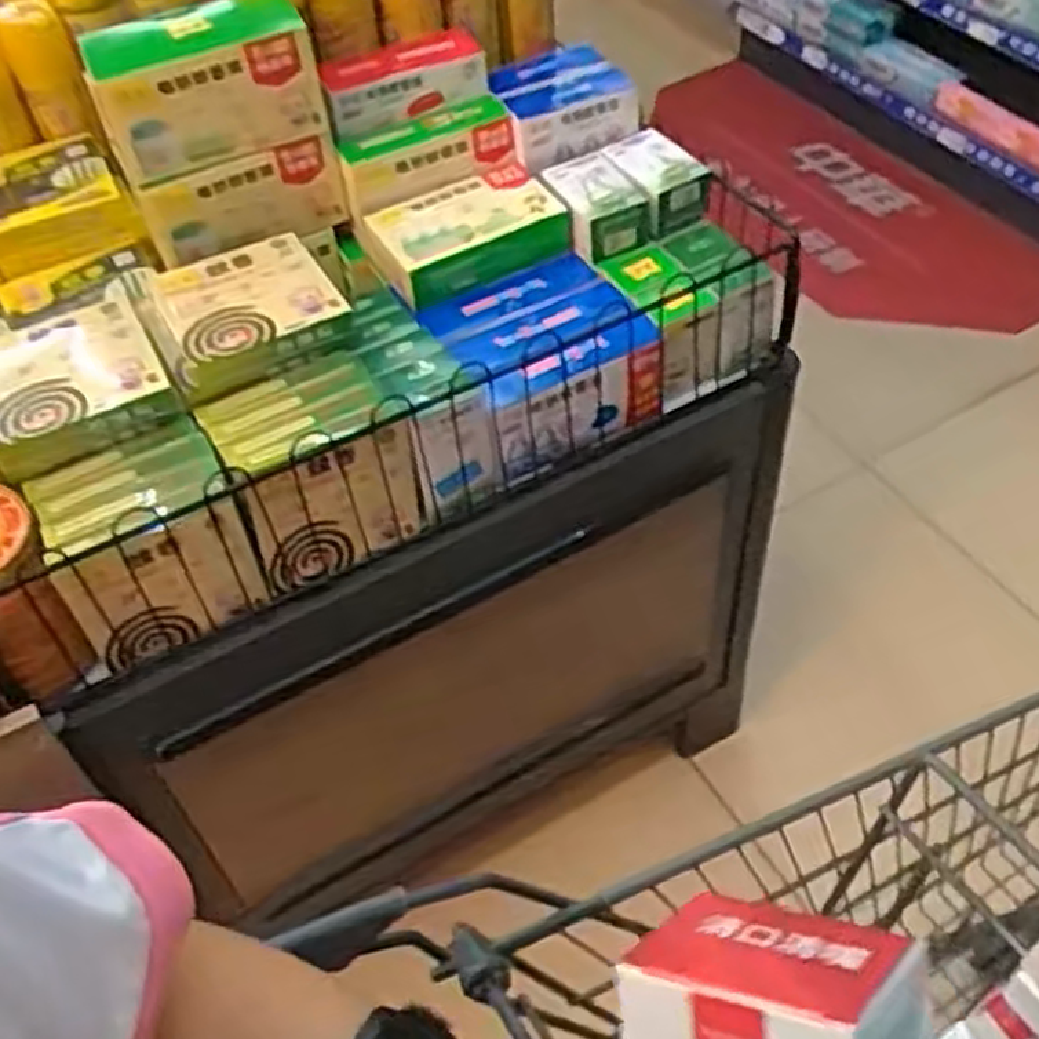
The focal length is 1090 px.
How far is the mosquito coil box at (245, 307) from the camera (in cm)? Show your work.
Opposite edges: (159, 348), (327, 274)
Physical size ≈ 16.4 cm
Size in the image = √((327 - 159)² + (348 - 274)²) = 184 px
Distance = focal length × physical size / size in the image = 1090 × 16.4 / 184 = 97.2 cm
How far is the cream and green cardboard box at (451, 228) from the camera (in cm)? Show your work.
Opposite edges: (376, 269), (558, 199)
Physical size ≈ 19.3 cm
Size in the image = √((558 - 376)² + (269 - 199)²) = 195 px
Distance = focal length × physical size / size in the image = 1090 × 19.3 / 195 = 107.9 cm
